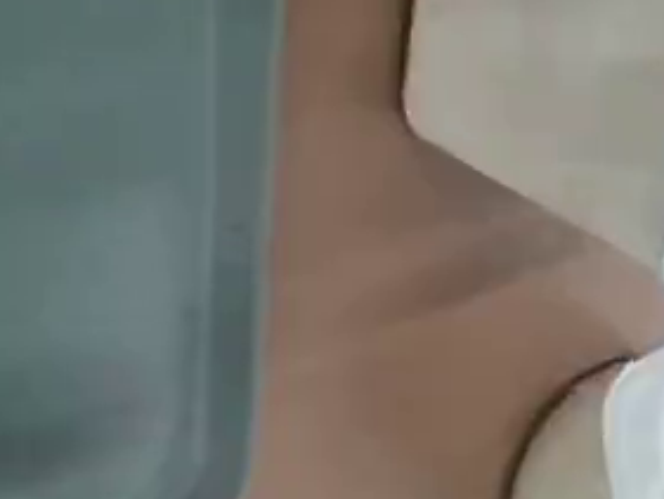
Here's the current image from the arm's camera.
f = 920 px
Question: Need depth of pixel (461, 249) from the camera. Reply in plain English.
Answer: Its depth is about 33.8 centimetres.

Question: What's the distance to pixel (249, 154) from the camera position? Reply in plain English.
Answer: Roughly 24.5 centimetres from the viewpoint.

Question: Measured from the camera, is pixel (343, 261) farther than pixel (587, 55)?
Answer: yes

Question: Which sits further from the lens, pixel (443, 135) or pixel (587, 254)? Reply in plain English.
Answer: I'd go with pixel (587, 254).

